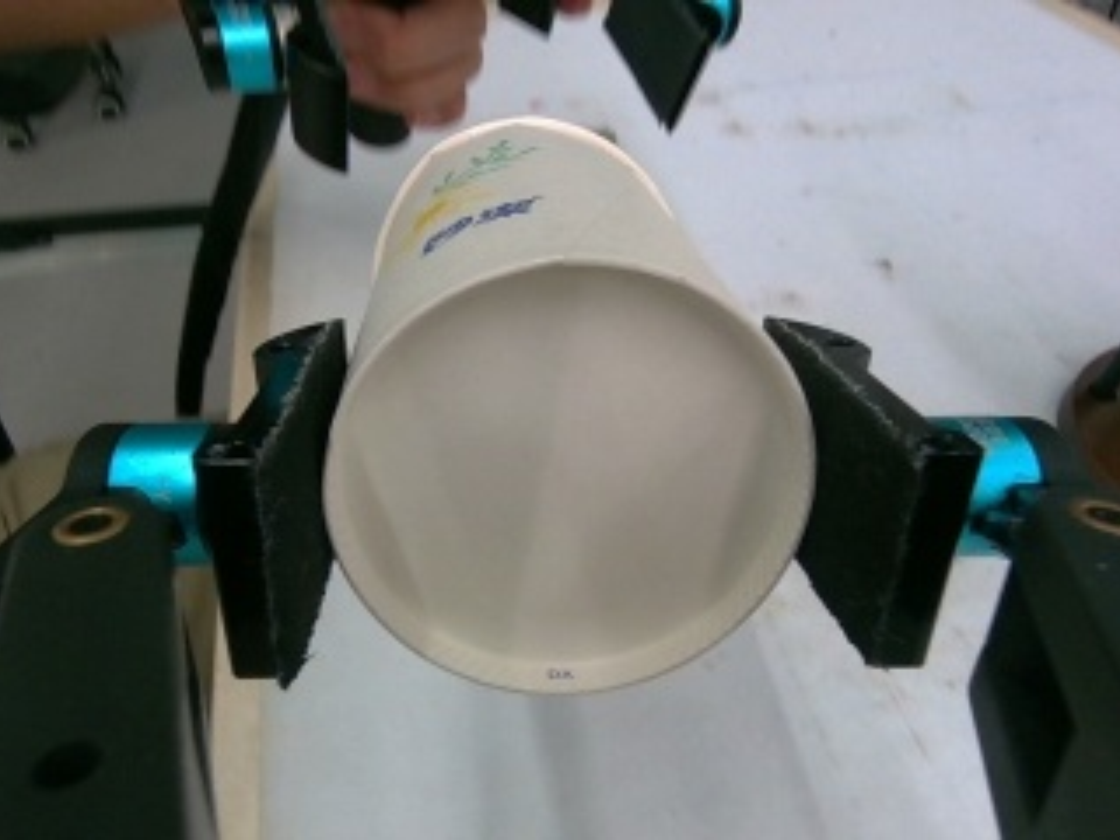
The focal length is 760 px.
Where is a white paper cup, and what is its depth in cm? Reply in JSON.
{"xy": [568, 470], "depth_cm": 8.1}
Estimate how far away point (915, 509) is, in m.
0.07
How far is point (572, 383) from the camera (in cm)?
7.6
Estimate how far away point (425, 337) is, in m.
0.07
